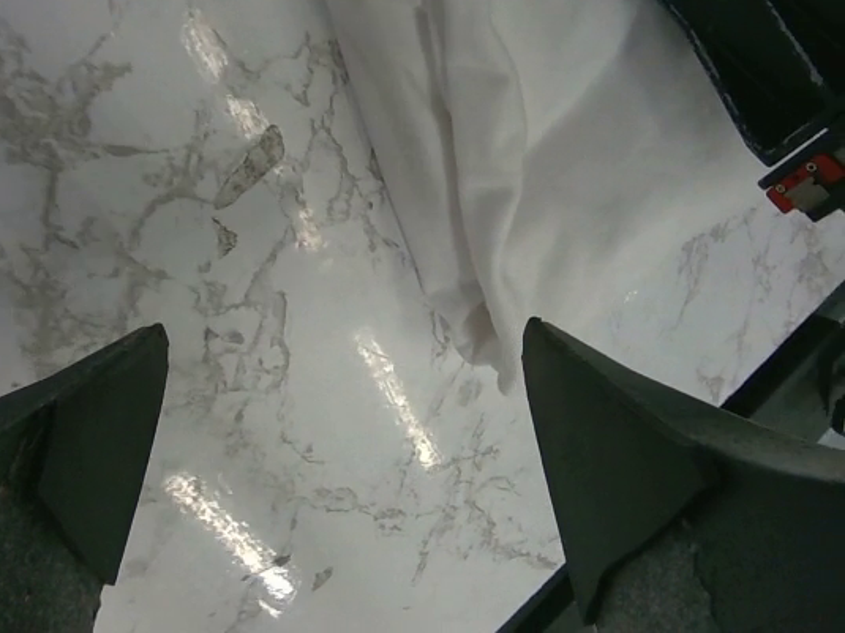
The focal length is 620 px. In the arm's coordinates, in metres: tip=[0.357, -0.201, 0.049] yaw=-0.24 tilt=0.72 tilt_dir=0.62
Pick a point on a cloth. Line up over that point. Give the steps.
Cloth: at (552, 134)
Where the gripper would land: (273, 276)
Error right in the picture ≈ 0.087 m
Error up in the picture ≈ 0.038 m
Picture right, in the arm's axes = (cos(yaw), sin(yaw)) = (cos(-0.24), sin(-0.24)) = (0.971, -0.238)
Picture up, in the arm's axes = (-sin(yaw), cos(yaw)) = (0.238, 0.971)
Move = error right · picture right + error up · picture up = 0.087 · (0.971, -0.238) + 0.038 · (0.238, 0.971) = (0.094, 0.016) m
New position = tip + move = (0.357, -0.201) + (0.094, 0.016) = (0.451, -0.185) m
Distance to move = √(0.094² + 0.016²) = 0.095 m
Lined up already (within 0.02 m)? 0.095 ≥ 0.02, so no
